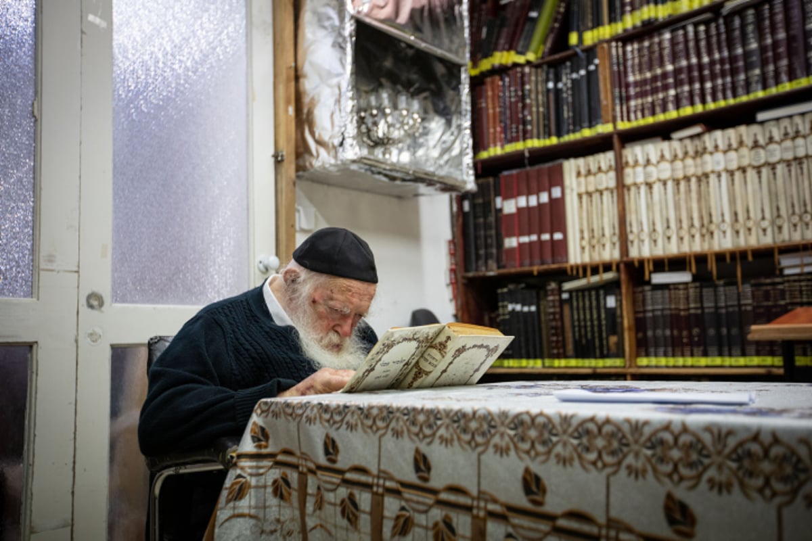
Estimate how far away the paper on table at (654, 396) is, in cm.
83.5
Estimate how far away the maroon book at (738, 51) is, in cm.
247.5
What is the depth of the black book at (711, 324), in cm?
249.6
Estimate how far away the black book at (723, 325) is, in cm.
247.3
